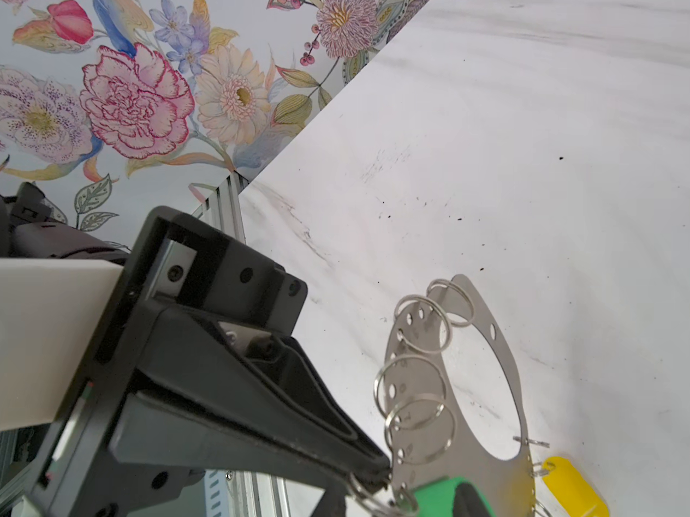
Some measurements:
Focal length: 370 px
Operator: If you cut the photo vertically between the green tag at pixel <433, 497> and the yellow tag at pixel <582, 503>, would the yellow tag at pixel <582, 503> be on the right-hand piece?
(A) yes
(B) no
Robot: A
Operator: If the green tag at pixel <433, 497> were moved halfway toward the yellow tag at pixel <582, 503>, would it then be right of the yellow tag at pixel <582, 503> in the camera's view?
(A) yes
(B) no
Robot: B
